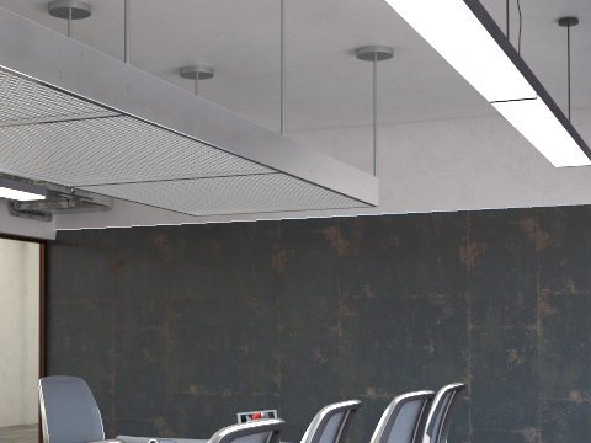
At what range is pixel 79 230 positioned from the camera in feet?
36.5

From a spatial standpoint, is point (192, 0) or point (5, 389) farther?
point (5, 389)

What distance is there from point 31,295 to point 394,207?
3.83m

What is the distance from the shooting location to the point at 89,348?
11.0 meters

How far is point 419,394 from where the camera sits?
16.6 ft

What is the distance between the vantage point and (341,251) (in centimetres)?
1007

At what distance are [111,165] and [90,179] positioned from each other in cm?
51

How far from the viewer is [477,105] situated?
30.3ft

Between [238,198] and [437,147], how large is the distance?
128 inches

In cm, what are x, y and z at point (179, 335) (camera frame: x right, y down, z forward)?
(-114, 111, 1059)

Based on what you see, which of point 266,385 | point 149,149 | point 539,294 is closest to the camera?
point 149,149

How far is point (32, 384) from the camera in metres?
10.9

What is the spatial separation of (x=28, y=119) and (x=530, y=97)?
2.13 m

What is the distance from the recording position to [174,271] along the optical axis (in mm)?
10681

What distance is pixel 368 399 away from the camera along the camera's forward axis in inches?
387

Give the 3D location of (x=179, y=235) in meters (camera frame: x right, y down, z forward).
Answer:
(-1.14, 0.14, 10.70)

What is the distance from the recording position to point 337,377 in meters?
9.95

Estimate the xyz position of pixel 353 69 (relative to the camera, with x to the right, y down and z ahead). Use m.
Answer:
(0.42, -1.09, 7.99)

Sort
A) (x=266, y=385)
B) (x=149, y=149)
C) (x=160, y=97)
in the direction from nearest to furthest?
(x=160, y=97) → (x=149, y=149) → (x=266, y=385)

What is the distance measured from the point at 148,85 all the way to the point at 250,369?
6.13 meters

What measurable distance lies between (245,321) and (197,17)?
4259 mm

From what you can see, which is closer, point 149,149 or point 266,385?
point 149,149

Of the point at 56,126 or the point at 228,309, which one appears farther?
the point at 228,309
